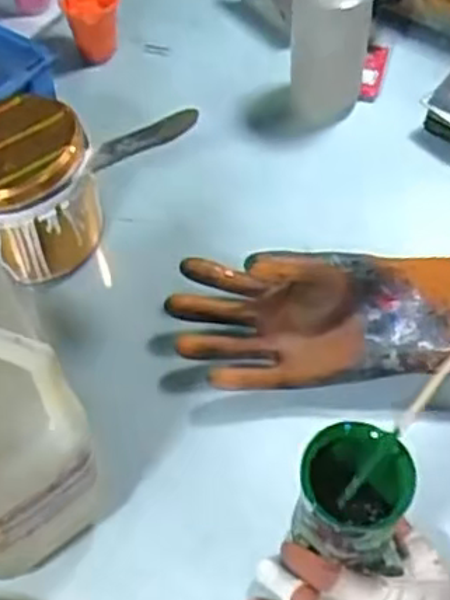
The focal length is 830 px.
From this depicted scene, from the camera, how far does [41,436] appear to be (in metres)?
0.506

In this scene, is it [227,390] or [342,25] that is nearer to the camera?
[227,390]

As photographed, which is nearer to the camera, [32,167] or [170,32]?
[32,167]

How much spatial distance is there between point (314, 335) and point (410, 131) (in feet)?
1.053

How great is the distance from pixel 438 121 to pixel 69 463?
0.517 meters

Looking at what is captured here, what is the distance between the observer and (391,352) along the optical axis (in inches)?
26.75

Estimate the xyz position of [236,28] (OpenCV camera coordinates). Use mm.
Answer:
(13, -317, 965)

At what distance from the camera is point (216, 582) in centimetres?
63.7

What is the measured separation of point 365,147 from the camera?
2.943 feet

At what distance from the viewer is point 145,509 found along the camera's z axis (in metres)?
0.658

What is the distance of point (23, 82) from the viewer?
80.6cm

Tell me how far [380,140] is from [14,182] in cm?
41.0

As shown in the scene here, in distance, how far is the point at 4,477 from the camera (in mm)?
498

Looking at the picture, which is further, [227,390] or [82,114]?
[82,114]

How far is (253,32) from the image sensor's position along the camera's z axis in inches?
38.01

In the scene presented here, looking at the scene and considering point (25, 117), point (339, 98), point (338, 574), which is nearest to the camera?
point (338, 574)

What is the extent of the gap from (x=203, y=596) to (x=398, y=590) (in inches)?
5.94

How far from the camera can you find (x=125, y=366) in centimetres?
72.1

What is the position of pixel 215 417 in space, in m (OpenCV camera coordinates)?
(-0.009, 0.097, 0.698)

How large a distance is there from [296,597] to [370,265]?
10.56 inches

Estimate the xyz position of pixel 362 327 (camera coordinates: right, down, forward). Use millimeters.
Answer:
(113, 22, 698)

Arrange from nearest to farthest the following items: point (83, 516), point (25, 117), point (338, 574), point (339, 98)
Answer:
point (338, 574) → point (83, 516) → point (25, 117) → point (339, 98)

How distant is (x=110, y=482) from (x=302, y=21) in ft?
1.462
